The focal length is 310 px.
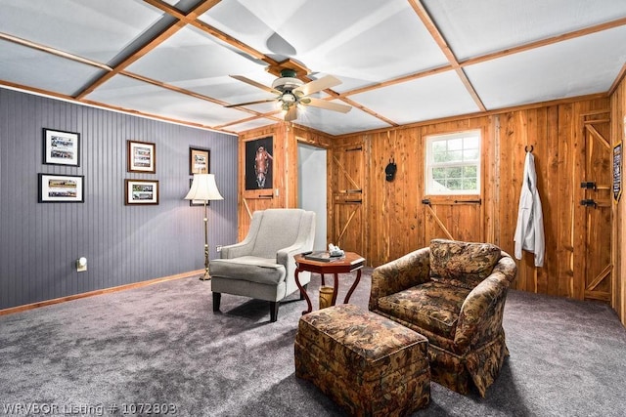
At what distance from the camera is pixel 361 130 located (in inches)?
213

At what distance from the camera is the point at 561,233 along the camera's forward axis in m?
3.79

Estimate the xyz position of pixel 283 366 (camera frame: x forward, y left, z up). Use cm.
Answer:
(214, 21, -110)

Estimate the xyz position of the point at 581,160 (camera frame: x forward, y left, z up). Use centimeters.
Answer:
(366, -319, 57)

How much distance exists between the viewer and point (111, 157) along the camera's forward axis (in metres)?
4.04

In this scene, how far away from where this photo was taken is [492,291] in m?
1.86

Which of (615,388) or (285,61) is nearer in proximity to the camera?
(615,388)

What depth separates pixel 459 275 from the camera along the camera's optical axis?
8.02ft

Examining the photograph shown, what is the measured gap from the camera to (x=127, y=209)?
420 cm

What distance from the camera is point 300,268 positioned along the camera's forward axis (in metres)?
2.81

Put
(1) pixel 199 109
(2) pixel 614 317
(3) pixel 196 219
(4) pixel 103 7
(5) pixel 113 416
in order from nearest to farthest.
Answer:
(5) pixel 113 416 → (4) pixel 103 7 → (2) pixel 614 317 → (1) pixel 199 109 → (3) pixel 196 219

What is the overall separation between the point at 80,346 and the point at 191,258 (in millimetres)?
2475

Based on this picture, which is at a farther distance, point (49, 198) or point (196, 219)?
point (196, 219)

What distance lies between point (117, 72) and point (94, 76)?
351 millimetres

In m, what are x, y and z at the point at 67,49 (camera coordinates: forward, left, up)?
(2.49, 1.99, 1.29)

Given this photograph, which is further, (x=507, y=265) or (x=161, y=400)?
(x=507, y=265)

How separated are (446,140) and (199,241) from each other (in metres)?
4.21

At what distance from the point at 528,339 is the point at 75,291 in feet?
15.7

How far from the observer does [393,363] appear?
1.57 meters

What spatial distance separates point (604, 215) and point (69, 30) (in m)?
5.45

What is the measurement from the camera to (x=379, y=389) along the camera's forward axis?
1.53 metres

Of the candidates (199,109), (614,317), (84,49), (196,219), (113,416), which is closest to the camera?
(113,416)

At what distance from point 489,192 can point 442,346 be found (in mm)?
3088
